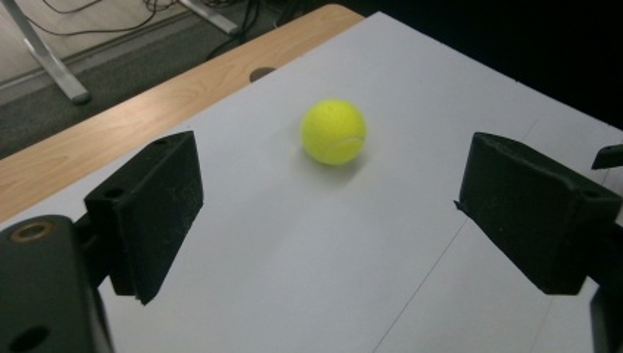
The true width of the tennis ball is 6.2 centimetres.
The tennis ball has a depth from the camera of 30.0 centimetres.
